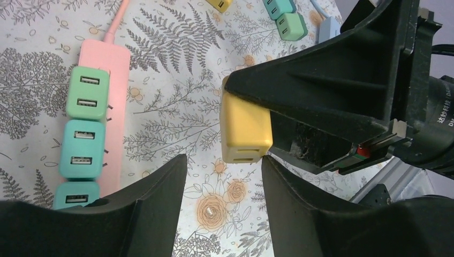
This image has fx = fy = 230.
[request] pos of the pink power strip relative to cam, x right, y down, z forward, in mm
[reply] -120, -73, 225
